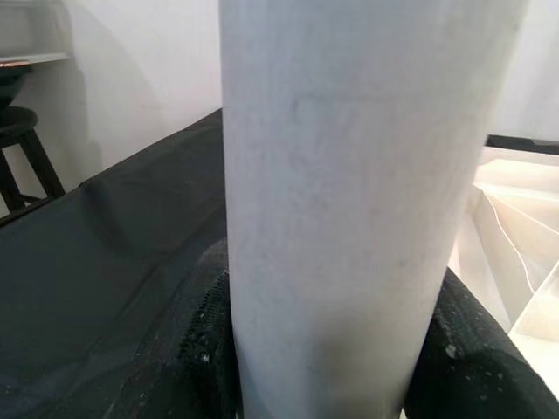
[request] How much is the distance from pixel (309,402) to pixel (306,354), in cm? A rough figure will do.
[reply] 1 cm
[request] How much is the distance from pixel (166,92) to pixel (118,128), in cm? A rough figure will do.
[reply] 17 cm
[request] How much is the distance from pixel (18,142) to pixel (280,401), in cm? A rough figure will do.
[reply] 97 cm
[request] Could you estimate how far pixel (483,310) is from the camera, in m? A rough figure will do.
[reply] 0.07 m
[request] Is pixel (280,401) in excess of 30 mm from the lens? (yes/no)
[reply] Yes
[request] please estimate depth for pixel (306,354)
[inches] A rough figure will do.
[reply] 2 in
